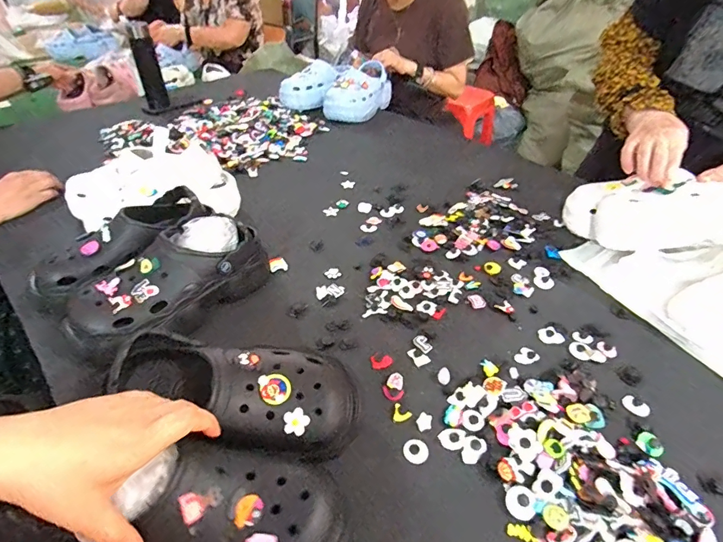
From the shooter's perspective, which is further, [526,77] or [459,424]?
[526,77]

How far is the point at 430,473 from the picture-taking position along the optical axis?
424 millimetres

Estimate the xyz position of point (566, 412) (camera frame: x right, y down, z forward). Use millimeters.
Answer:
(232, 160, 470)

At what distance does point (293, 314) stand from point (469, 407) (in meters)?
0.266

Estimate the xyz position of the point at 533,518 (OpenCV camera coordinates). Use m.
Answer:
(0.161, 0.232, 0.388)

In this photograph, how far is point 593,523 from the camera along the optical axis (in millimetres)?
376

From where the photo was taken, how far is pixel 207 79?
58.60 inches

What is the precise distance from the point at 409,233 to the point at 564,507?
467 millimetres

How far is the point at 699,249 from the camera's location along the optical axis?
64.6cm

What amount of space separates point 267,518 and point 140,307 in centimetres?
31.5

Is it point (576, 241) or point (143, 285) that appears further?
point (576, 241)

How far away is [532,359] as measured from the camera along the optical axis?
0.537 meters

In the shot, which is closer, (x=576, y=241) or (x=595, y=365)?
(x=595, y=365)

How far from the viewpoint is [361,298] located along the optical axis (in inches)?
24.41

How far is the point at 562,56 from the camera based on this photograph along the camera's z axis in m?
2.223

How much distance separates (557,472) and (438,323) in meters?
0.230

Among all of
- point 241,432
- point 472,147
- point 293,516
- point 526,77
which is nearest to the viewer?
point 293,516

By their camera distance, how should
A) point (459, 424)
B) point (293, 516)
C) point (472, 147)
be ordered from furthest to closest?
point (472, 147)
point (459, 424)
point (293, 516)

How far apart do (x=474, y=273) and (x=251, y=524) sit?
18.91 inches

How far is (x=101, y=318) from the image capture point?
1.643ft

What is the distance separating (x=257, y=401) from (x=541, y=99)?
2542 mm

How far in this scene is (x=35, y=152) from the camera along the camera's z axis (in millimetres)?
1210

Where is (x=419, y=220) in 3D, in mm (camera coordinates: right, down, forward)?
(109, -96, 784)
